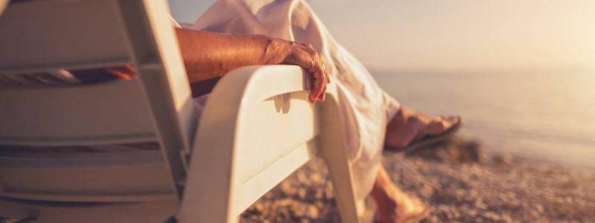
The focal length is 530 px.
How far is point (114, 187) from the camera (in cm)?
64.8
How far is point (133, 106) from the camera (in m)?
0.613
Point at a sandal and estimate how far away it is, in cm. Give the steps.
Pixel: (428, 138)
Endpoints: (386, 150), (462, 123)
Span in pixels = √((462 − 386)² + (150 − 123)²) = 81 px
Actual span ≈ 21.0 cm
Depth = focal length × actual span / span in pixels = 530 × 21.0 / 81 = 137.4 cm
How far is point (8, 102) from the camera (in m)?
0.644
